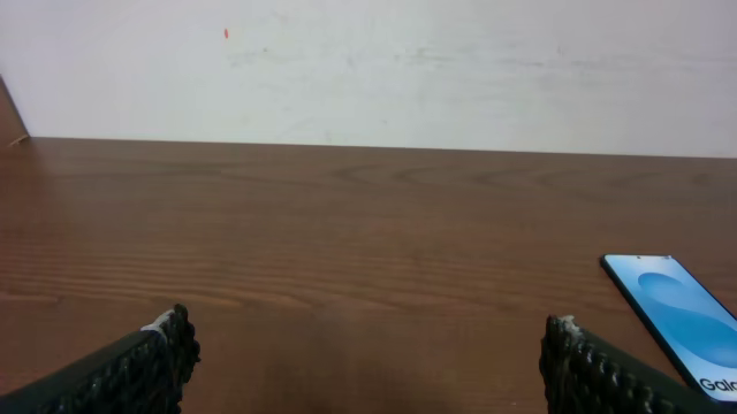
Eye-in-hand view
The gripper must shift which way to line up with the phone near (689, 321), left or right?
right
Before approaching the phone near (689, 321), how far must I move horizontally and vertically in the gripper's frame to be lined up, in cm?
right by 26.4 and down by 14.8
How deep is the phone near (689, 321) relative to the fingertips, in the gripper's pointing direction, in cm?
16.4
